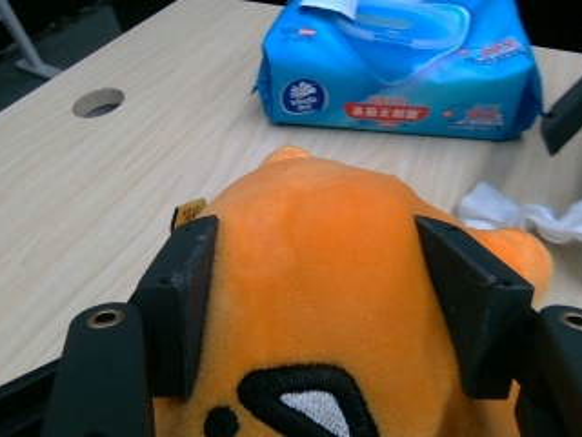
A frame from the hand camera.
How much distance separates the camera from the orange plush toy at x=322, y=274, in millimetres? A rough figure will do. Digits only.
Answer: 82
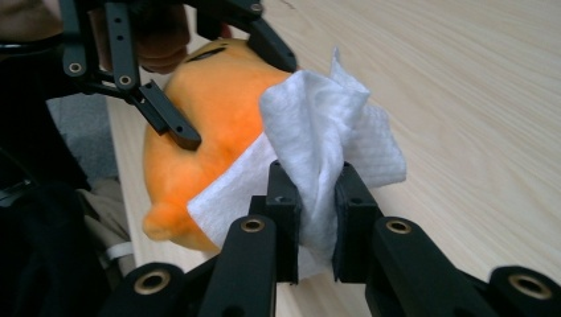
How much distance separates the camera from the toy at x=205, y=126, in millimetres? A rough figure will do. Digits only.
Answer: 141
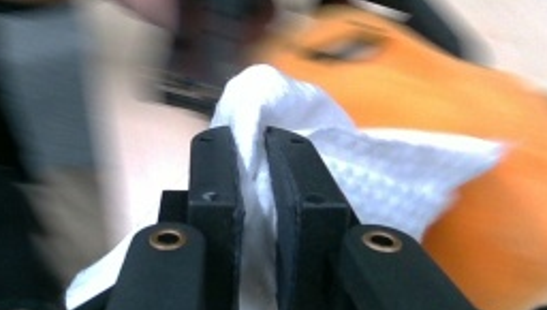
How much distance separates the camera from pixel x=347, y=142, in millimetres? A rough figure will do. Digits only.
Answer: 114
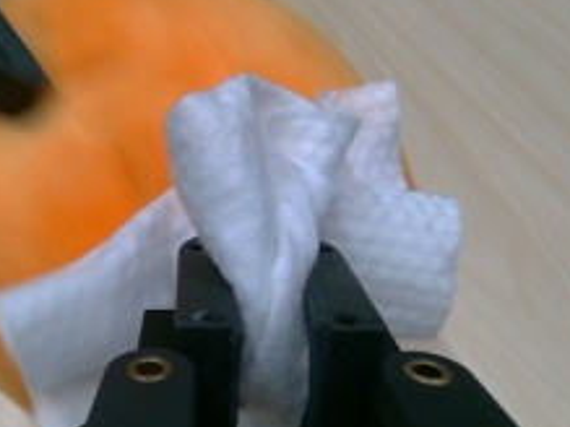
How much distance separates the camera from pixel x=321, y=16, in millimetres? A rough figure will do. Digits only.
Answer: 302
